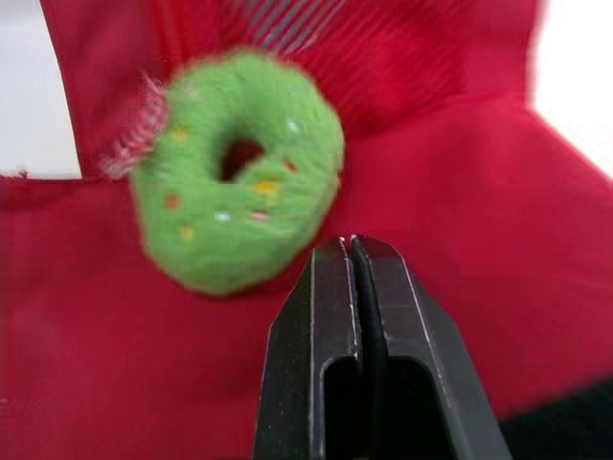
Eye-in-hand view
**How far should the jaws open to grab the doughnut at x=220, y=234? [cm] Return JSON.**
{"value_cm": 4.9}

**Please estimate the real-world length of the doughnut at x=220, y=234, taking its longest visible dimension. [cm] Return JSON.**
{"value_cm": 6.9}

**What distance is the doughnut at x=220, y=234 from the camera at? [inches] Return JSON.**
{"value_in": 3.5}

